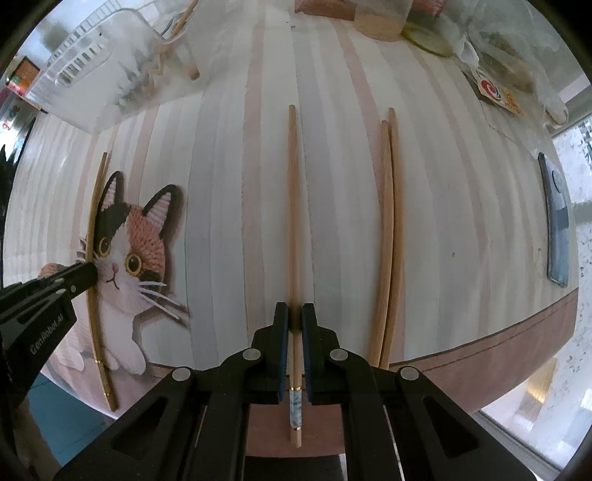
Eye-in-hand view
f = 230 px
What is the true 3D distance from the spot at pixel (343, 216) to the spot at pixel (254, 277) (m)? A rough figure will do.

Straight line: 0.06 m.

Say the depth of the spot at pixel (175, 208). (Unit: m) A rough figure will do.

Roughly 0.14 m.

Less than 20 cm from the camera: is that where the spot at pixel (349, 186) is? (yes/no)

yes

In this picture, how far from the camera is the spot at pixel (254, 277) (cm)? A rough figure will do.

Depth: 13 cm.

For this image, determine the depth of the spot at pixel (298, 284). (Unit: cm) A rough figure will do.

Its depth is about 13 cm.

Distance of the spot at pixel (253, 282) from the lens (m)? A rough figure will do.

Maybe 0.13 m.

